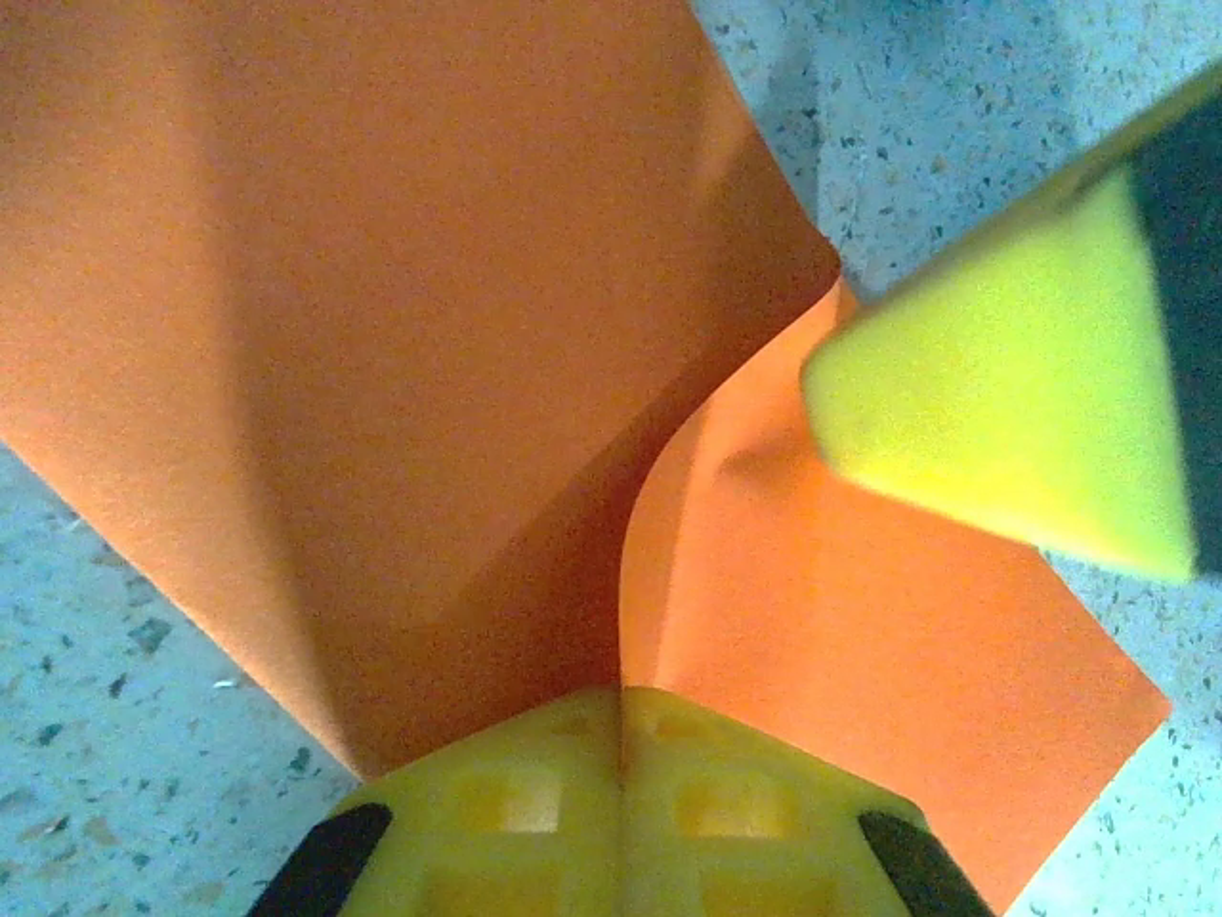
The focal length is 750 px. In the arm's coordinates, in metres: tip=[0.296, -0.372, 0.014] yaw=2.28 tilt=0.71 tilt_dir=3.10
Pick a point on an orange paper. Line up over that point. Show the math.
Orange paper: pixel (898, 640)
Spot straight below the gripper: (612, 725)
Error right in the picture ≈ 0.052 m
Error up in the picture ≈ 0.005 m
Picture right, in the arm's axes = (cos(yaw), sin(yaw)) = (cos(2.28), sin(2.28)) = (-0.651, 0.759)
Picture up, in the arm's axes = (-sin(yaw), cos(yaw)) = (-0.759, -0.651)
Move = error right × picture right + error up × picture up = 0.052 × (-0.651, 0.759) + 0.005 × (-0.759, -0.651) = (-0.038, 0.036) m
Goal = tip + move = (0.296, -0.372) + (-0.038, 0.036) = (0.258, -0.336) m
Length of the move = √((-0.038)² + 0.036²) = 0.052 m
Lined up before moving (within 0.02 m)? 0.052 ≥ 0.02, so no
